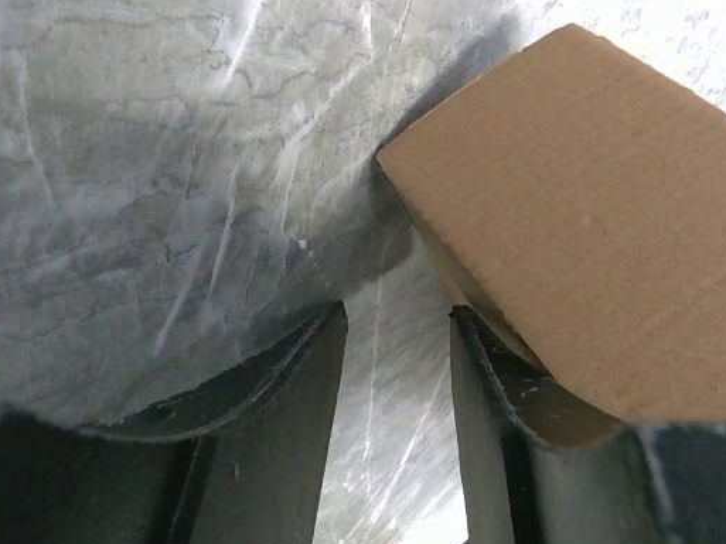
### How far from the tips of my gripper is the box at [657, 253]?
7.0 cm

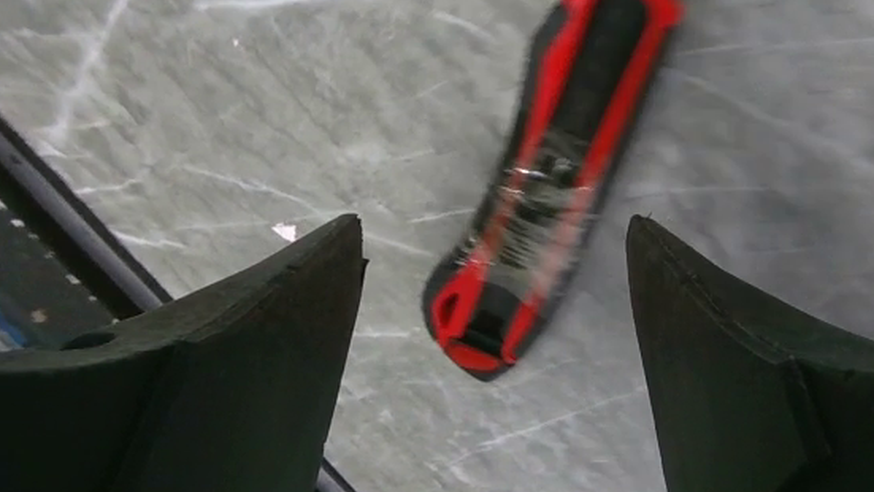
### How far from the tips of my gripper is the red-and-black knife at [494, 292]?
4.7 cm

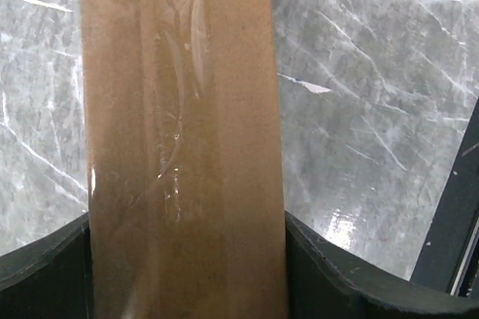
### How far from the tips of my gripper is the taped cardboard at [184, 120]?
4.7 cm

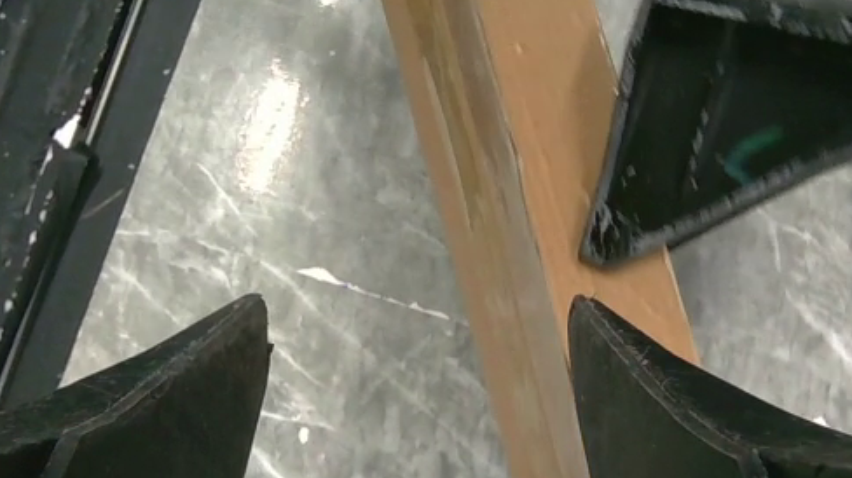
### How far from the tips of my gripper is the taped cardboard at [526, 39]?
10.5 cm

